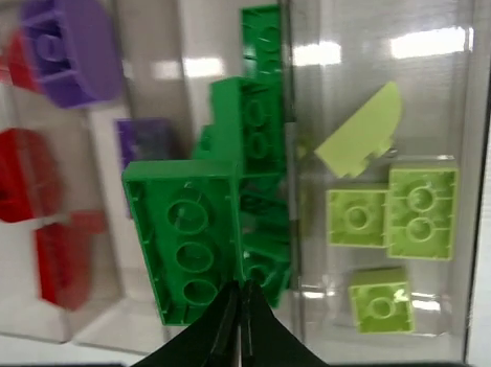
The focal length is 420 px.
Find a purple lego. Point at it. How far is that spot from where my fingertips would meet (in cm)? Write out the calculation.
Where the fingertips would meet: at (243, 290), depth ≈ 14.9 cm
Purple lego: at (70, 48), depth ≈ 21.9 cm
Ahead = object depth - fingertip depth = 21.9 - 14.9 = 7.0 cm
Right of the fingertips ≈ -9.5 cm
Down from the fingertips ≈ -12.0 cm
Distance = √(ahead² + right² + down²) = √(7.0² + (-9.5)² + (-12.0)²) = 16.8 cm
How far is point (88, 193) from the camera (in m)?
0.302
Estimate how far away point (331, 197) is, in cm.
22.2
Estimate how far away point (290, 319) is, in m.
0.280
